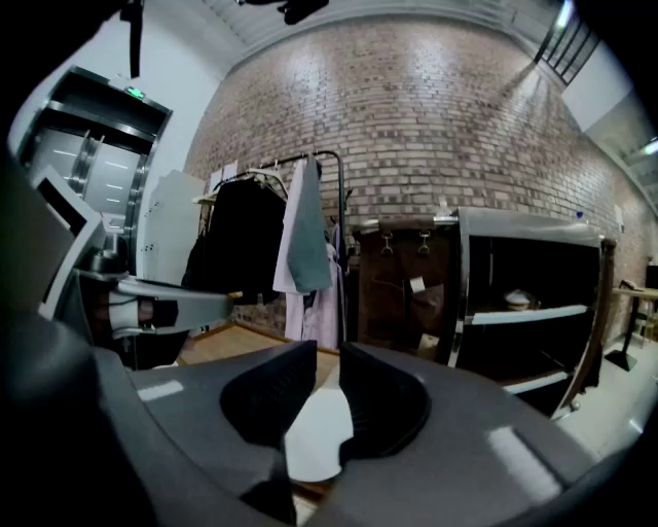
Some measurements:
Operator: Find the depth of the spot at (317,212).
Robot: 19.0 inches
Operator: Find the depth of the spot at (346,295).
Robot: 25.2 inches
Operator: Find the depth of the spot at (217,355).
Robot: 15.1 inches
